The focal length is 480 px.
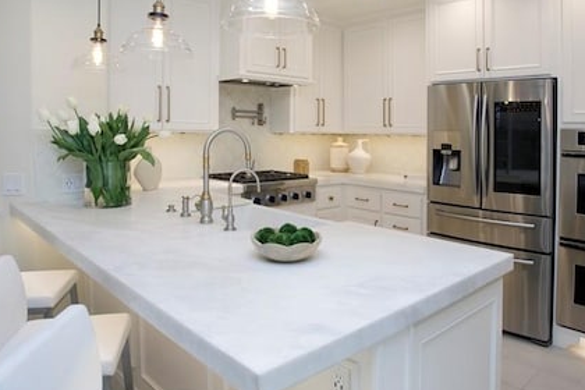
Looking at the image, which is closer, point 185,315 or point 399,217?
point 185,315

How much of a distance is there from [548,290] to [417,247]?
185cm

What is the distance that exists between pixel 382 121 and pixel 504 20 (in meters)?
1.43

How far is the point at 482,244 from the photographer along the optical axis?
10.9 ft

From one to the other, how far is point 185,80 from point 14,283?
7.17 ft

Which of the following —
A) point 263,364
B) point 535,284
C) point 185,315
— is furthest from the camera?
point 535,284

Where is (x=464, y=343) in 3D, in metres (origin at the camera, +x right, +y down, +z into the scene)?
(0.51, 0.43, 1.43)

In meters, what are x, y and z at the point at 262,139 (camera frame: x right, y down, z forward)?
(-0.28, -0.53, 4.59)

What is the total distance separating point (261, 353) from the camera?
89cm

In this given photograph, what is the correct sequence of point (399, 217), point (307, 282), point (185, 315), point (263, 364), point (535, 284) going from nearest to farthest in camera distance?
point (263, 364), point (185, 315), point (307, 282), point (535, 284), point (399, 217)

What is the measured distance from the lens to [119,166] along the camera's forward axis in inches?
101

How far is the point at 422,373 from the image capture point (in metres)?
1.27

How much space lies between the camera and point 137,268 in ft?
4.71

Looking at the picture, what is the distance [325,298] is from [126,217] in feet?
4.59

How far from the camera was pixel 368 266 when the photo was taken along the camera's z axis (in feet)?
4.80

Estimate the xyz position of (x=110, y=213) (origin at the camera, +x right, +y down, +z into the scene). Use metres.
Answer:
(-0.90, 0.09, 2.39)

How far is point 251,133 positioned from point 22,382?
3.69 metres

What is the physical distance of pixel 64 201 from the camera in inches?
109

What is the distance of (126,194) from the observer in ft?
8.56

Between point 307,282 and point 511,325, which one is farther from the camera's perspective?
point 511,325

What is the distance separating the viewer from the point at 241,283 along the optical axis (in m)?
1.31

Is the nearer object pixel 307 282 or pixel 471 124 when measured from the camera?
pixel 307 282

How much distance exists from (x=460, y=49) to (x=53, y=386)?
327cm
